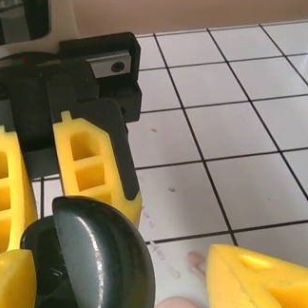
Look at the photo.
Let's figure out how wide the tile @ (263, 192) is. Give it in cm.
9.4 centimeters.

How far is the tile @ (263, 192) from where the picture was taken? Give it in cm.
43.2 centimeters.

